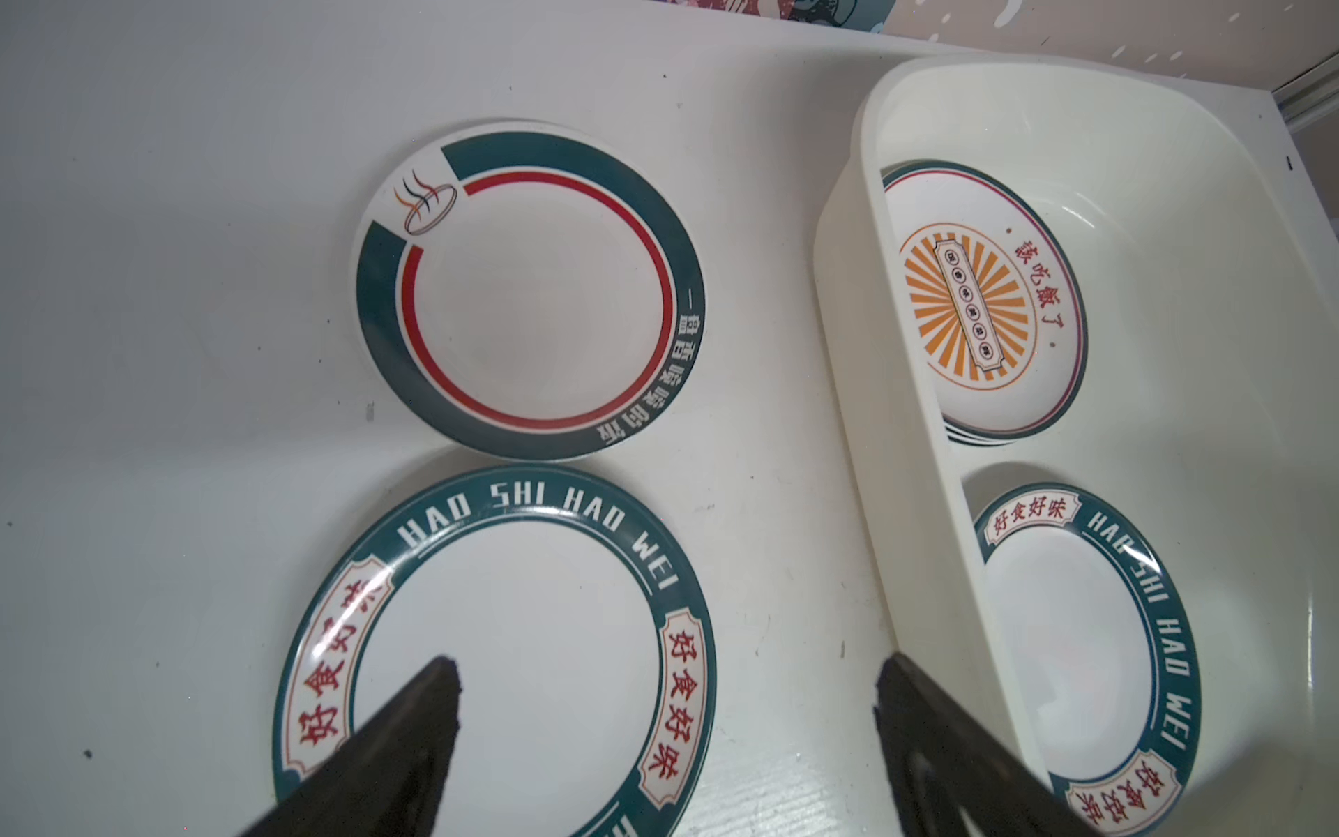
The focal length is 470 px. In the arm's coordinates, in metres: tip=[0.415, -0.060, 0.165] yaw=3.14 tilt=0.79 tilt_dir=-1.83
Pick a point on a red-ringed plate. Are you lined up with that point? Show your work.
Red-ringed plate: pixel (528, 290)
Where the gripper would land, going straight down: (587, 608)
Offset right in the image ≈ -0.038 m
Offset up in the image ≈ 0.154 m
Image right, in the arm's axes = (cos(yaw), sin(yaw)) = (cos(3.14), sin(3.14)) = (-1.000, 0.002)
Image up, in the arm's axes = (-sin(yaw), cos(yaw)) = (-0.002, -1.000)
Move = offset right * image right + offset up * image up = -0.038 * (-1.000, 0.002) + 0.154 * (-0.002, -1.000) = (0.038, -0.154) m
Target = tip + move = (0.415, -0.060) + (0.038, -0.154) = (0.453, -0.214) m
Length of the move = sqrt(0.038^2 + (-0.154)^2) = 0.159 m
Lined up (within 0.02 m)? 0.159 >= 0.02, so no
